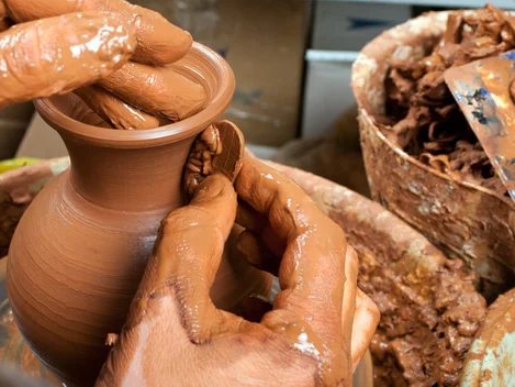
**Question:** how wide the pot body at (110,225) is? Reply in plain English.
**Answer:** I'd say 111 mm.

**Question:** How long do you think the pot body at (110,225) is? Reply in plain English.
**Answer:** Roughly 155 mm.

